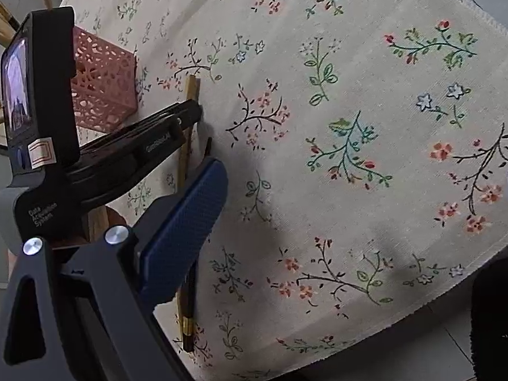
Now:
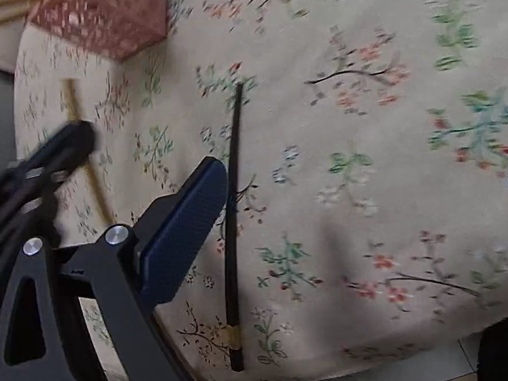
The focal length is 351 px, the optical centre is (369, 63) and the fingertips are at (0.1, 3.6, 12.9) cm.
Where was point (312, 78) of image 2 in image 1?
[229, 126]
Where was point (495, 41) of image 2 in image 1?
[351, 73]
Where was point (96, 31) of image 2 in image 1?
[84, 112]
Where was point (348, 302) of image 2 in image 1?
[273, 299]
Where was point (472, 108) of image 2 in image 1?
[337, 134]
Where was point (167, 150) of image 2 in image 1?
[147, 196]
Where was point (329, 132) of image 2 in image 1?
[243, 166]
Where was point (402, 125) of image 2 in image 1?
[289, 154]
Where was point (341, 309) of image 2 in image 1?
[269, 305]
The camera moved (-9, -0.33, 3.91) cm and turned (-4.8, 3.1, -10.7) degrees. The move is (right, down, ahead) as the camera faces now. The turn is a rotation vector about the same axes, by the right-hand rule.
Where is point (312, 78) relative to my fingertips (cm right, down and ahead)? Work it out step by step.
Same point in image 1: (229, 126)
Lens distortion: too large to triangulate
Depth by eye ≈ 20.0 cm
Right of the camera = (x - centre x) × depth / focal length = (312 - 369) × 20.0 / 351 = -3.2 cm
Down from the camera = (y - centre y) × depth / focal length = (78 - 63) × 20.0 / 351 = 0.9 cm
Offset = (right, down, depth) - fingertips = (-3.2, 0.9, 20.0) - (0.1, 3.6, 12.9) = (-3.3, -2.7, 7.1) cm
Between the fingers? no
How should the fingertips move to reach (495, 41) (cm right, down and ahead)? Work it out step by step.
Same point in image 1: (351, 73)
Lens distortion: small
Corrected for the turn = (351, 73) rotated by (4.8, -3.1, 10.7) degrees = (333, 38)
Shift in x = 333 - 495 = -162 px
Pixels from centre = 333 - 369 = -36 px
Depth = (focal length × move right - pixels from centre × move ahead) / shift = (351 × (-9) - (-36) × 3.91) / (-162) = (-3159 - (-140.76)) / (-162) = -3018.24 / (-162) = 18.6 cm
Right of the camera ≈ 7.0 cm
Down from the camera ≈ -1.2 cm
Offset = (right, down, depth) - fingertips = (7.0, -1.2, 18.6) - (0.1, 3.6, 12.9) = (6.9, -4.8, 5.7) cm
Between the fingers? no
